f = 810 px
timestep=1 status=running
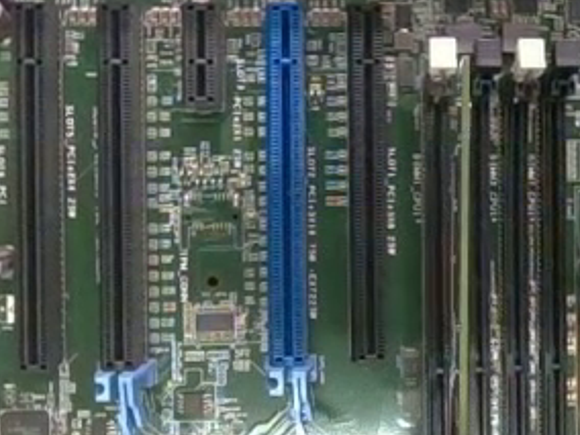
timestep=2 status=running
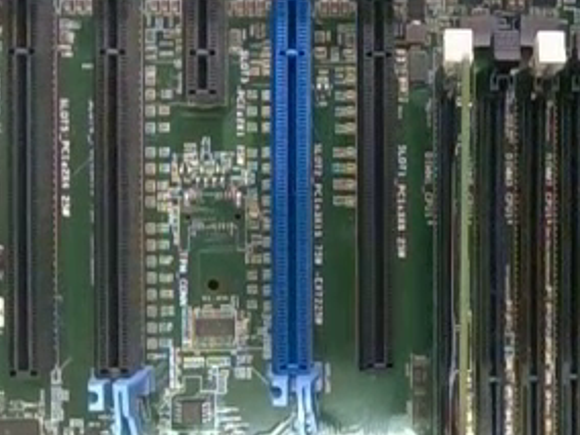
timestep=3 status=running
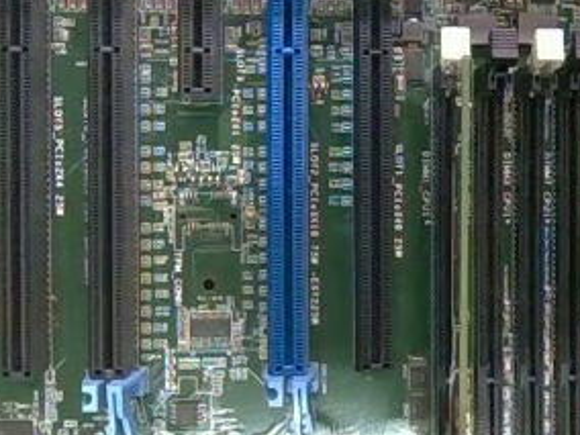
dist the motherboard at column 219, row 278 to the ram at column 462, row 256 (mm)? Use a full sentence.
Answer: The direct distance between the motherboard at column 219, row 278 and the ram at column 462, row 256 works out to 59mm.
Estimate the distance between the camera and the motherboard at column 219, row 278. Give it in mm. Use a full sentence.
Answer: The motherboard at column 219, row 278 is at a depth of 202mm.
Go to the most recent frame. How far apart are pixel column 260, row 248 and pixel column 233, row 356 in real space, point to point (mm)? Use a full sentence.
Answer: Measured in 3D, the distance from pixel column 260, row 248 to pixel column 233, row 356 is 27mm.
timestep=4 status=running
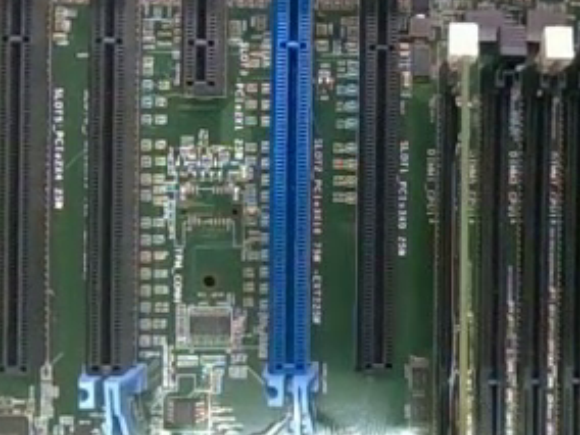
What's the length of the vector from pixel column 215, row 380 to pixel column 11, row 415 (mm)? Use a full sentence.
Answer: Measured point to point, pixel column 215, row 380 and pixel column 11, row 415 are 48mm apart.
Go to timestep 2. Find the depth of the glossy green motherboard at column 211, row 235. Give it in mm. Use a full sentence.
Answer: The glossy green motherboard at column 211, row 235 sits 204mm from the camera.
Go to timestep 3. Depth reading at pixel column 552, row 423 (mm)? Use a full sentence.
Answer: The depth of pixel column 552, row 423 is 196mm.
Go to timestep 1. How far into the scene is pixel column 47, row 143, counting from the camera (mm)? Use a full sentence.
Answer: Along the camera's viewing axis, pixel column 47, row 143 is 214mm out.
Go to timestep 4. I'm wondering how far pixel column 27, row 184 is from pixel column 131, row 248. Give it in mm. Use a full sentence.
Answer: From pixel column 131, row 248 to pixel column 27, row 184 it is 28mm.
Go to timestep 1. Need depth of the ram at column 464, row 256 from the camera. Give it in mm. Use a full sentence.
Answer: Seen from the camera, the ram at column 464, row 256 lies at a depth of 204mm.
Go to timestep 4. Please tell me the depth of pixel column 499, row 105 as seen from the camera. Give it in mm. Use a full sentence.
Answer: The range from the camera to pixel column 499, row 105 is 190mm.
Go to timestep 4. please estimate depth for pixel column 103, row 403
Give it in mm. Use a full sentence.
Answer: The z-distance from the camera to pixel column 103, row 403 is 190mm.
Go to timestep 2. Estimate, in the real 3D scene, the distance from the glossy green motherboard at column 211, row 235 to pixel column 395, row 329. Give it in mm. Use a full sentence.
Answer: A straight line from the glossy green motherboard at column 211, row 235 to pixel column 395, row 329 would be 51mm long.
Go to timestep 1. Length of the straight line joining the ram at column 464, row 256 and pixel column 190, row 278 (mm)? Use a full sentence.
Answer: The straight-line distance between the ram at column 464, row 256 and pixel column 190, row 278 is 71mm.
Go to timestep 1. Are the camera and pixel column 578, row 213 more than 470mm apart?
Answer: No.
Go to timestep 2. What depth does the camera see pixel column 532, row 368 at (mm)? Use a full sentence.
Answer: Along the camera's viewing axis, pixel column 532, row 368 is 197mm out.
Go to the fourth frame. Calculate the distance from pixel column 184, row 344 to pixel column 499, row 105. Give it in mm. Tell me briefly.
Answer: Straight-line distance, pixel column 184, row 344 to pixel column 499, row 105: 95mm.
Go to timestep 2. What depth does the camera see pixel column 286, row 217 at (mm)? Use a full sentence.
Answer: In camera coordinates, pixel column 286, row 217 has a depth of 197mm.
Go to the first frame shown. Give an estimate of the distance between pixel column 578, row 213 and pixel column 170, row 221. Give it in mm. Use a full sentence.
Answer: Measured in 3D, the distance from pixel column 578, row 213 to pixel column 170, row 221 is 107mm.
